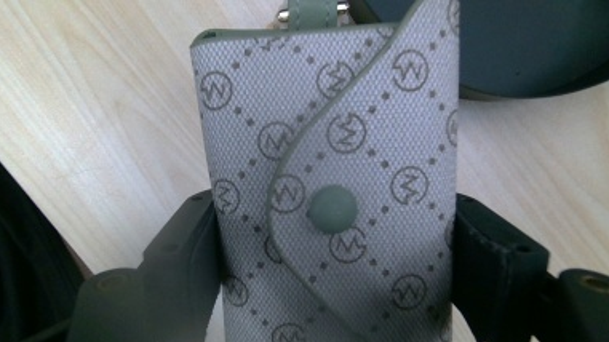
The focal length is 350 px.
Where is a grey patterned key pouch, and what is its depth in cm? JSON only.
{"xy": [334, 208], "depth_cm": 7.2}
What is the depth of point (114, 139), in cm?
17.3
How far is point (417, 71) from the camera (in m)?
0.068
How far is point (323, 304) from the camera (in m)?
0.080
